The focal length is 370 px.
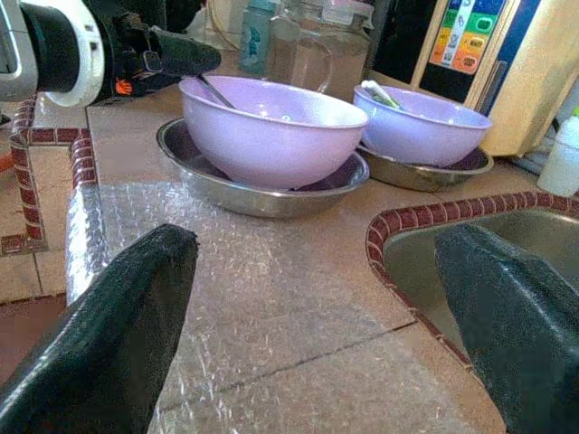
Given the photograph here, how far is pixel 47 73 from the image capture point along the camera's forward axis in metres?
0.210

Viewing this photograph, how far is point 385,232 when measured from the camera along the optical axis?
282 mm

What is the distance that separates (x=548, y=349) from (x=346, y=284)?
153 millimetres

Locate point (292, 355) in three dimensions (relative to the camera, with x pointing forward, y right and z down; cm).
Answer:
(16.2, 0.2, 6.4)

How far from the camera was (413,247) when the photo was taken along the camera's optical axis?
317mm

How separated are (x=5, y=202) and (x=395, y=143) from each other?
425 millimetres

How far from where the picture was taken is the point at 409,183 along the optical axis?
33.5cm

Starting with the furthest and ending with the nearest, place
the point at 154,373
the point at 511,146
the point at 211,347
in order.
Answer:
the point at 511,146
the point at 211,347
the point at 154,373

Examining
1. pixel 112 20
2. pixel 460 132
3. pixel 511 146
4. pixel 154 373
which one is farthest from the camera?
pixel 511 146

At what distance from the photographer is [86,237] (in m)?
0.211

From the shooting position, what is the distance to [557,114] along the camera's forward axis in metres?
0.482

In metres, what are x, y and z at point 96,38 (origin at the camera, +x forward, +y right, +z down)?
(0.218, -0.116, -0.105)

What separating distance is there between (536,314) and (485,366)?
2.2cm

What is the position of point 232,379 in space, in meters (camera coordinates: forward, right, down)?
(0.147, -0.023, 0.068)

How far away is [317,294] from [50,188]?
0.926ft

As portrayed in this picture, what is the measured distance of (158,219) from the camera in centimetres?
23.4

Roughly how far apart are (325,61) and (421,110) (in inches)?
5.37

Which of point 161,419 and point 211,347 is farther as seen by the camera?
point 211,347

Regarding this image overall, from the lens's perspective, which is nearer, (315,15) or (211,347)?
(211,347)

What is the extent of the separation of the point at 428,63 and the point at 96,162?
1.311 ft

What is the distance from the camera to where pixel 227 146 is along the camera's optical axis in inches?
9.40

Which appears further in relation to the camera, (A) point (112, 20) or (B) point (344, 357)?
(A) point (112, 20)

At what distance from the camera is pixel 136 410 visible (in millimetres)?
65
